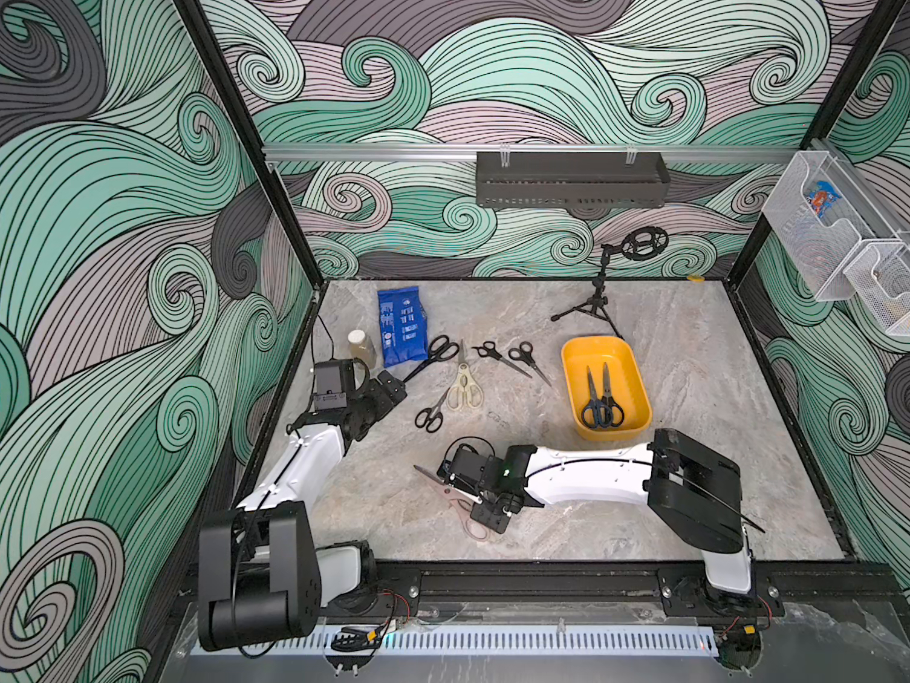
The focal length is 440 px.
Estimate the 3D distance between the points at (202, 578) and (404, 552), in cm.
43.9
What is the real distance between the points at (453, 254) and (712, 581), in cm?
91.4
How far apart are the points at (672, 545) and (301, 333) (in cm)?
100.9
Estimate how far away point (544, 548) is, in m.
0.798
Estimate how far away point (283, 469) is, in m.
0.509
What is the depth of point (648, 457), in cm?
49.9
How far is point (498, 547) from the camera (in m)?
0.799
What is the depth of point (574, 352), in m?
1.031
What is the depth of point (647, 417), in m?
0.897
